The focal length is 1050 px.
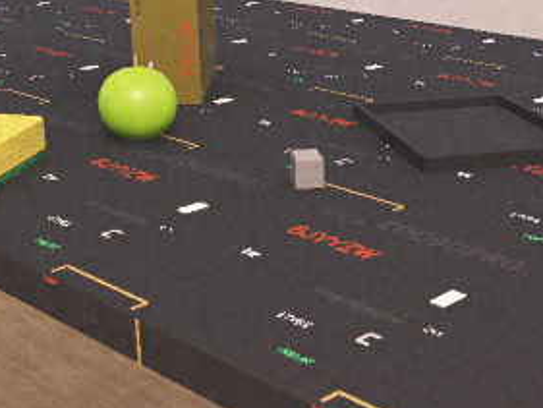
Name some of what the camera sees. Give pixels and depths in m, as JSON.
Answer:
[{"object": "tray", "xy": [472, 132], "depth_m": 0.878}, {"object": "block", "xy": [306, 169], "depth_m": 0.744}]

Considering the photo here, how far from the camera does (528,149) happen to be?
79.4 cm

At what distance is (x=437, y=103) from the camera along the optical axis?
0.951 metres

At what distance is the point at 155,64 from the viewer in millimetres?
979

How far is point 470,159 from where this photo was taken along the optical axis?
78.5 cm

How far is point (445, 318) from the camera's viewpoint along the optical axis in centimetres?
54.6

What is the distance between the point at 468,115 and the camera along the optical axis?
3.062ft

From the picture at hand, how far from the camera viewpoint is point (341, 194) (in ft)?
2.426
